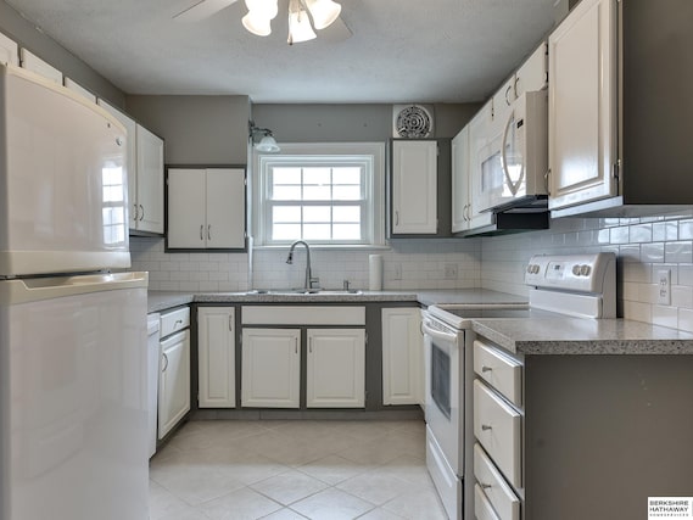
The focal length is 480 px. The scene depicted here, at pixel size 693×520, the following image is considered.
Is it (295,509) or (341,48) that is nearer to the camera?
(295,509)

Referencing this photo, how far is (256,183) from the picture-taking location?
12.8 ft

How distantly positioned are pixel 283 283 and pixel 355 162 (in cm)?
116

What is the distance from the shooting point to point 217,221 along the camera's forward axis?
3628mm

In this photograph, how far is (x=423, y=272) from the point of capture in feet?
12.7

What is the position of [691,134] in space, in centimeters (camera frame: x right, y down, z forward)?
(101, -37, 141)

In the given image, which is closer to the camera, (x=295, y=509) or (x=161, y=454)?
(x=295, y=509)

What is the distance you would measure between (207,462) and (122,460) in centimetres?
131

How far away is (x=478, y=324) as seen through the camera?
70.5 inches

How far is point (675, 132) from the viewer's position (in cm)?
141

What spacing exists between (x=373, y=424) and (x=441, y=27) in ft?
8.23

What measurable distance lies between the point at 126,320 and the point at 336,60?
86.3 inches

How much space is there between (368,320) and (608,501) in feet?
6.69

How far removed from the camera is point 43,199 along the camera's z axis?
113 cm

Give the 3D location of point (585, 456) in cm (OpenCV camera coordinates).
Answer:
(69, 57, 138)

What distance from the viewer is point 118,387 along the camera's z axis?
4.70ft

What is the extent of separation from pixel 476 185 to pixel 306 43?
4.33 feet

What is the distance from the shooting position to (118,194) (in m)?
1.49

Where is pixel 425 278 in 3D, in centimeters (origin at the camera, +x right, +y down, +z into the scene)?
(64, 15, 387)

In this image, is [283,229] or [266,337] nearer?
[266,337]

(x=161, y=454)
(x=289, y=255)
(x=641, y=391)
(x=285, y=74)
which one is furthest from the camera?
(x=289, y=255)

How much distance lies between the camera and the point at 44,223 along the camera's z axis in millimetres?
1134

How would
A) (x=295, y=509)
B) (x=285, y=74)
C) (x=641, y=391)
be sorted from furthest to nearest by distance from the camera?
(x=285, y=74) > (x=295, y=509) > (x=641, y=391)
